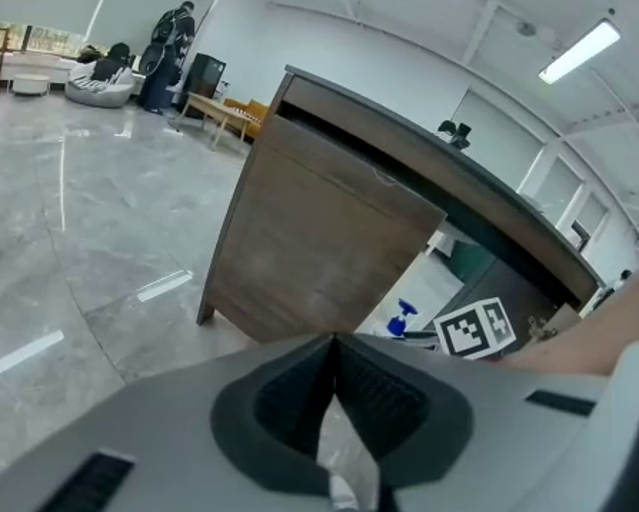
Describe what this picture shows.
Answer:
A wide-angle view from a gripper shows a brown wooden piece of furniture in a bright room with a shiny grey floor, with seating and a low table in the background.
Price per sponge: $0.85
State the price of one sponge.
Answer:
$0.85
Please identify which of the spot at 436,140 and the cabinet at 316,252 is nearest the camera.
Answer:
The spot at 436,140
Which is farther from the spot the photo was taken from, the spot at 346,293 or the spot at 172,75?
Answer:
The spot at 172,75
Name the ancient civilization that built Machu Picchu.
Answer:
Machu Picchu was built by the Inca civilization.
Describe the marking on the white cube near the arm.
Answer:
It has black-and-white square patterns like fiducial markers on its faces.
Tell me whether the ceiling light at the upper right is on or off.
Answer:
Switched on
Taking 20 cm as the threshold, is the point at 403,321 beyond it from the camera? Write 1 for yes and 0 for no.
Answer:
1
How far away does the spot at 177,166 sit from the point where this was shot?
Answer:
140.9 cm
